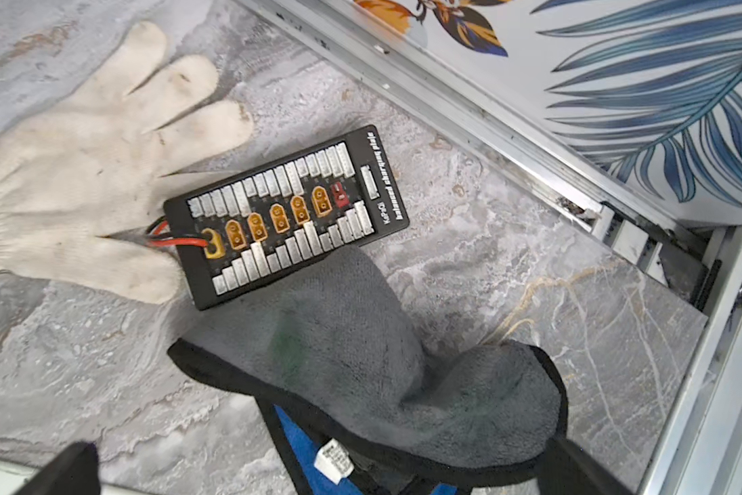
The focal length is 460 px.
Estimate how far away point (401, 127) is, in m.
0.324
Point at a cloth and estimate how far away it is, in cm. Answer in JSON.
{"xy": [443, 425], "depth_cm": 24.5}
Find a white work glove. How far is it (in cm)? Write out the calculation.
Pixel: (23, 208)
Edges: (36, 115), (153, 302)
Apparent span = √((153 - 36)² + (302 - 115)²) = 221 px
True span ≈ 14.1 cm
Depth = focal length × true span / apparent span = 460 × 14.1 / 221 = 29.3 cm
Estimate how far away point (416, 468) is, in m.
0.242
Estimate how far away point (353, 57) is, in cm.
34.0
